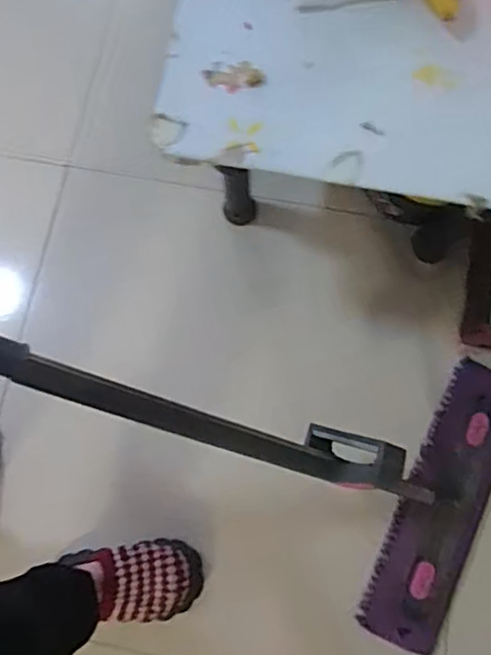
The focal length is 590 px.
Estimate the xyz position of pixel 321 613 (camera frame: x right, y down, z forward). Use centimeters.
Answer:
(11.7, 44.5, 102.1)

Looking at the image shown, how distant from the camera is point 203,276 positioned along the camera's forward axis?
117.7 cm

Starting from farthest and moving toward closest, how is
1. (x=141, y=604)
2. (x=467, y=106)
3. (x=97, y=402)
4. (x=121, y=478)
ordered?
(x=121, y=478)
(x=141, y=604)
(x=467, y=106)
(x=97, y=402)

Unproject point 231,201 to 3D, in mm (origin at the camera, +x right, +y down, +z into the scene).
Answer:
(-28, -248, 1119)

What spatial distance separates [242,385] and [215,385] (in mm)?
53

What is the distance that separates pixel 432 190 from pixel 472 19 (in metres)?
0.235

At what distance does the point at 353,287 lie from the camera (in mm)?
1153

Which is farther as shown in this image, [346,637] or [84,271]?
[84,271]

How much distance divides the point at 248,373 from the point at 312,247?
0.280 metres

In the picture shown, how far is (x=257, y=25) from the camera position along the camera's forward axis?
0.691 meters

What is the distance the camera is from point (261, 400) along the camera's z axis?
118.4cm

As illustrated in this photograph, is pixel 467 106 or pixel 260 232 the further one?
pixel 260 232

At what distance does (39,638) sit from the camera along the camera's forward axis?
2.055 feet

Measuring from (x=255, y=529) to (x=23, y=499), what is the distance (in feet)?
1.316

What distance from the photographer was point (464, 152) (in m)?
0.670

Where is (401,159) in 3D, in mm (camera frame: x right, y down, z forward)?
(178, -195, 669)

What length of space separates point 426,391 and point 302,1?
704 mm

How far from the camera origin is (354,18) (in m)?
0.693

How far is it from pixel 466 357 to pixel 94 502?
697mm

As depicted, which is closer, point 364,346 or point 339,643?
point 339,643

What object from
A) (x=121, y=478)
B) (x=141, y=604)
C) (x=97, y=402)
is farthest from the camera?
(x=121, y=478)

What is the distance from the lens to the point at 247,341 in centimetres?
120.0

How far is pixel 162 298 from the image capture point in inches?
46.79
